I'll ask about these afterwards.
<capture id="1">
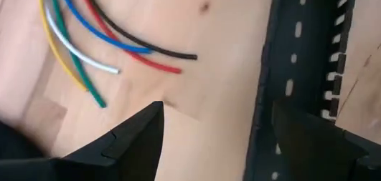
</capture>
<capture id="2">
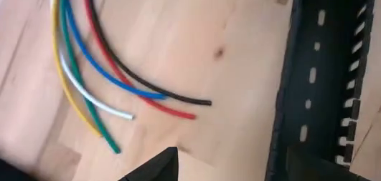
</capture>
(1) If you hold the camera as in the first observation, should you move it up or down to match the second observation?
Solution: Up.
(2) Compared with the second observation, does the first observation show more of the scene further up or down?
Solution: Down.
